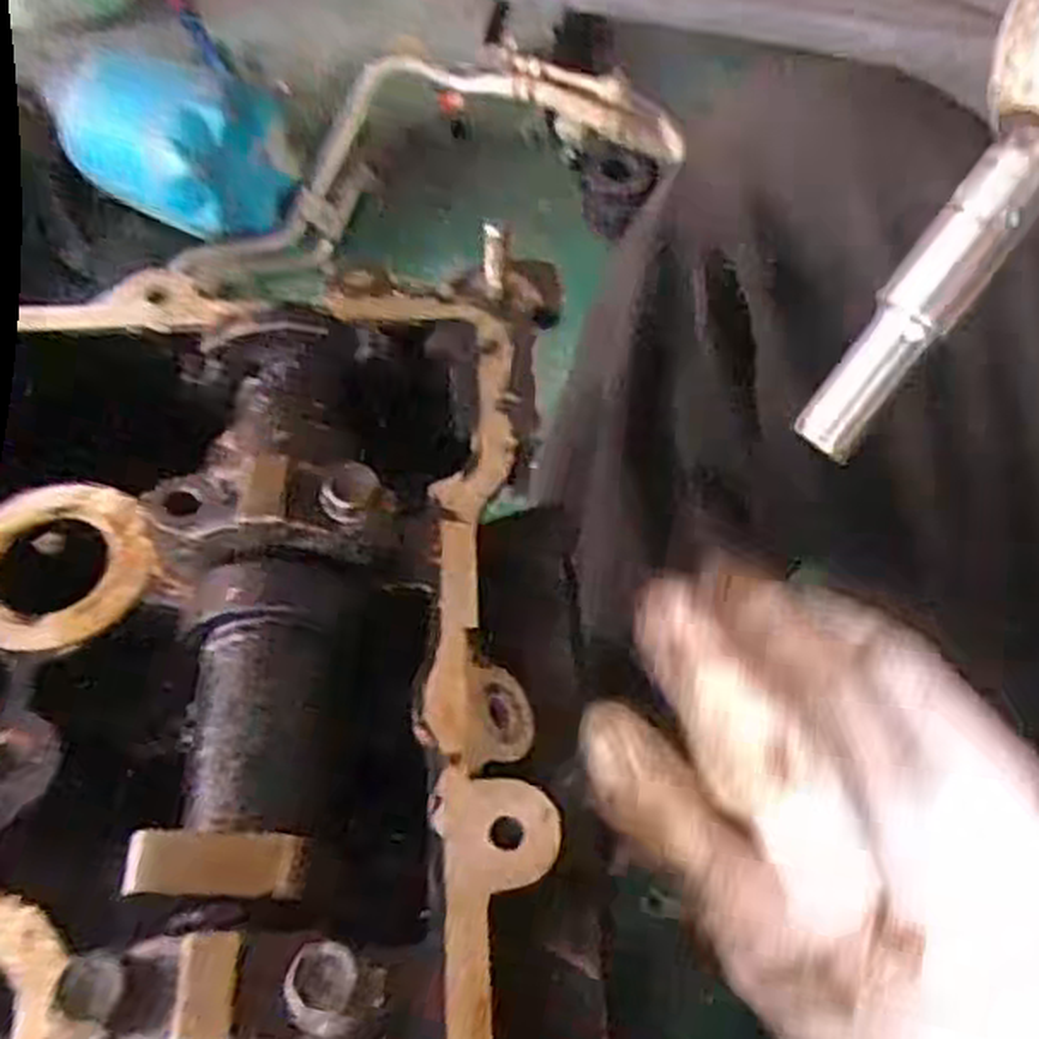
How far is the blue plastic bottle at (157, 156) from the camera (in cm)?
84.5
